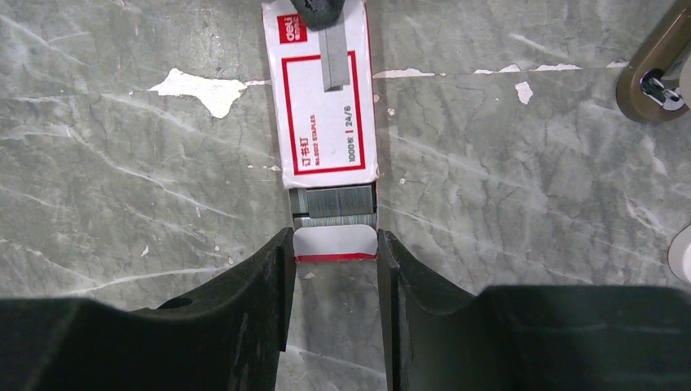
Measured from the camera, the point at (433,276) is 3.7 in away.
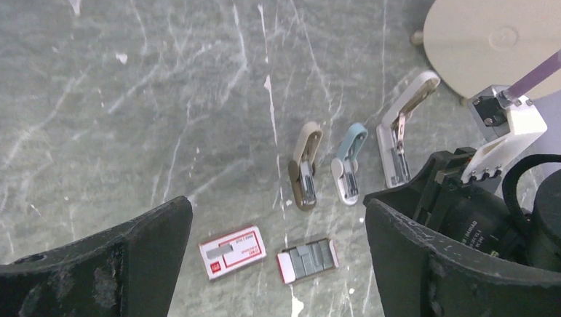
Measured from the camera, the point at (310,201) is 15.6 in away.
